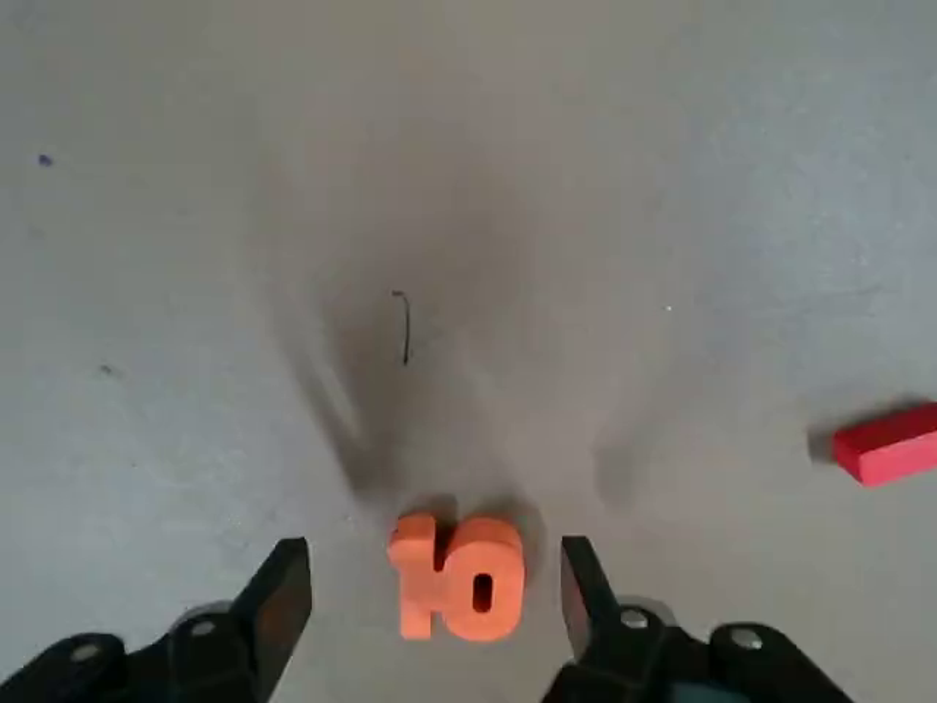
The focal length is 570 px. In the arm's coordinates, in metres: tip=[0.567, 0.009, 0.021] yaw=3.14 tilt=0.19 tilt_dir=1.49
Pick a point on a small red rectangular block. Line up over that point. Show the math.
Small red rectangular block: at (883, 450)
Where the gripper would land: (441, 532)
Offset right in the image ≈ 0.121 m
Offset up in the image ≈ 0.027 m
Image right, in the arm's axes = (cos(yaw), sin(yaw)) = (cos(3.14), sin(3.14)) = (-1.000, 0.002)
Image up, in the arm's axes = (-sin(yaw), cos(yaw)) = (-0.002, -1.000)
Move = offset right * image right + offset up * image up = 0.121 * (-1.000, 0.002) + 0.027 * (-0.002, -1.000) = (-0.121, -0.027) m
Target = tip + move = (0.567, 0.009) + (-0.121, -0.027) = (0.446, -0.018) m
Length of the move = sqrt((-0.121)^2 + (-0.027)^2) = 0.124 m
Lined up before the move (within 0.02 m)? 0.124 >= 0.02, so no
